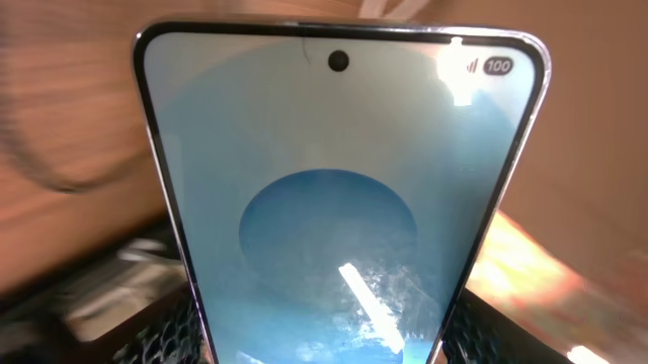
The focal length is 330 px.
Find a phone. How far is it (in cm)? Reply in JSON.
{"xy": [338, 131], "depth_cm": 6.4}
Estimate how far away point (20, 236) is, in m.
0.248
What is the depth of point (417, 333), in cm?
9.1
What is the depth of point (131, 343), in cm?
6.1
